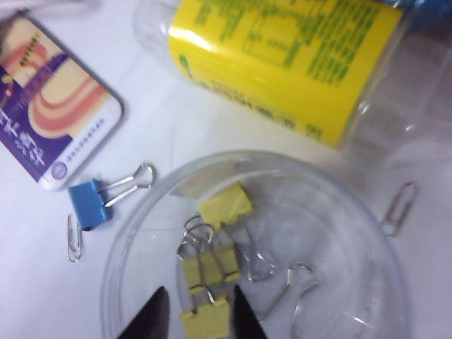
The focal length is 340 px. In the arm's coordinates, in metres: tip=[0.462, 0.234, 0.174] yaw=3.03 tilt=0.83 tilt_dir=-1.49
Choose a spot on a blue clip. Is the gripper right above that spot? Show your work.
Blue clip: at (91, 204)
Spot straight below the gripper: (251, 272)
Gap right in the image ≈ -0.090 m
Gap up in the image ≈ 0.033 m
Image right, in the arm's axes = (cos(yaw), sin(yaw)) = (cos(3.03), sin(3.03)) = (-0.994, 0.111)
Image up, in the arm's axes = (-sin(yaw), cos(yaw)) = (-0.111, -0.994)
Move = gap right × image right + gap up × image up = -0.090 × (-0.994, 0.111) + 0.033 × (-0.111, -0.994) = (0.086, -0.043) m
New position = tip + move = (0.462, 0.234) + (0.086, -0.043) = (0.548, 0.191) m
Distance to move = √(0.086² + (-0.043)²) = 0.096 m
Lined up (within 0.02 m)? 0.096 ≥ 0.02, so no
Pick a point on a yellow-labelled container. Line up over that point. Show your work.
Yellow-labelled container: at (290, 46)
Spot straight below the gripper: (251, 272)
Gap right in the image ≈ 0.025 m
Gap up in the image ≈ 0.086 m
Image right, in the arm's axes = (cos(yaw), sin(yaw)) = (cos(3.03), sin(3.03)) = (-0.994, 0.111)
Image up, in the arm's axes = (-sin(yaw), cos(yaw)) = (-0.111, -0.994)
Move = gap right × image right + gap up × image up = 0.025 × (-0.994, 0.111) + 0.086 × (-0.111, -0.994) = (-0.034, -0.083) m
New position = tip + move = (0.462, 0.234) + (-0.034, -0.083) = (0.428, 0.151) m
Distance to move = √((-0.034)² + (-0.083)²) = 0.090 m
Lined up before the move (within 0.02 m)? 0.090 ≥ 0.02, so no
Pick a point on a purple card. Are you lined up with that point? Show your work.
Purple card: at (50, 122)
Spot straight below the gripper: (251, 272)
Gap right in the image ≈ -0.125 m
Gap up in the image ≈ 0.085 m
Image right, in the arm's axes = (cos(yaw), sin(yaw)) = (cos(3.03), sin(3.03)) = (-0.994, 0.111)
Image up, in the arm's axes = (-sin(yaw), cos(yaw)) = (-0.111, -0.994)
Move = gap right × image right + gap up × image up = -0.125 × (-0.994, 0.111) + 0.085 × (-0.111, -0.994) = (0.115, -0.098) m
New position = tip + move = (0.462, 0.234) + (0.115, -0.098) = (0.577, 0.136) m
Distance to move = √(0.115² + (-0.098)²) = 0.151 m
Lined up (within 0.02 m)? 0.151 ≥ 0.02, so no
